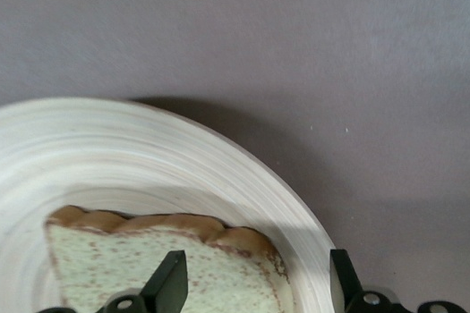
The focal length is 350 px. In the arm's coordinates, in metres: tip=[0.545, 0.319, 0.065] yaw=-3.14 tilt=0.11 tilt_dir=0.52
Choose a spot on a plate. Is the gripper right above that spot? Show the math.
Plate: pixel (132, 158)
Going straight down, the gripper lands at: (263, 242)
Gap right in the image ≈ -0.070 m
Gap up in the image ≈ 0.046 m
Image right, in the arm's axes = (cos(yaw), sin(yaw)) = (cos(-3.14), sin(-3.14)) = (-1.000, -0.002)
Image up, in the arm's axes = (-sin(yaw), cos(yaw)) = (0.002, -1.000)
Move = gap right × image right + gap up × image up = -0.070 × (-1.000, -0.002) + 0.046 × (0.002, -1.000) = (0.070, -0.046) m
New position = tip + move = (0.545, 0.319) + (0.070, -0.046) = (0.615, 0.273) m
Distance to move = √(0.070² + (-0.046)²) = 0.084 m
Lined up (within 0.02 m)? 0.084 ≥ 0.02, so no
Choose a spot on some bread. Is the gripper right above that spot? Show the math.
Bread: pixel (106, 253)
Going straight down, the gripper lands at: (263, 242)
Gap right in the image ≈ -0.094 m
Gap up in the image ≈ -0.013 m
Image right, in the arm's axes = (cos(yaw), sin(yaw)) = (cos(-3.14), sin(-3.14)) = (-1.000, -0.002)
Image up, in the arm's axes = (-sin(yaw), cos(yaw)) = (0.002, -1.000)
Move = gap right × image right + gap up × image up = -0.094 × (-1.000, -0.002) + (-0.013) × (0.002, -1.000) = (0.094, 0.013) m
New position = tip + move = (0.545, 0.319) + (0.094, 0.013) = (0.639, 0.332) m
Distance to move = √(0.094² + 0.013²) = 0.095 m
Lined up (within 0.02 m)? 0.095 ≥ 0.02, so no
